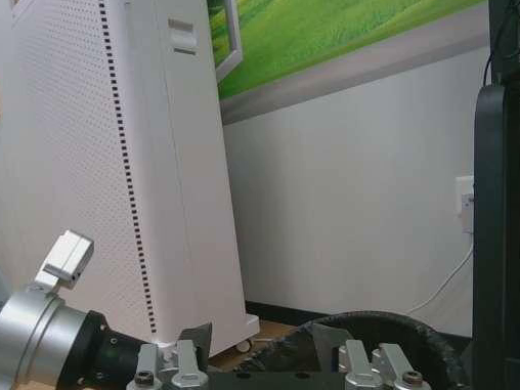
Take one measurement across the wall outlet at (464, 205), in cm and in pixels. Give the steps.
Actual size ≈ 12.2 cm
Edges: (464, 176), (464, 232)
Apparent size = 232 - 176 = 56 px
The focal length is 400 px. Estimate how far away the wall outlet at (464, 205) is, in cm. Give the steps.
Depth = focal length × actual size / apparent size = 400 × 12.2 / 56 = 87.1 cm
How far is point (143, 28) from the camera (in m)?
0.863
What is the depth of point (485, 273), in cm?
59.7
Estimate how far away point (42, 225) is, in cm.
135.9
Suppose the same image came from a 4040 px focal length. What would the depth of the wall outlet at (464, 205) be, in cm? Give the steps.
Depth = focal length × actual size / apparent size = 4040 × 12.2 / 56 = 880.1 cm
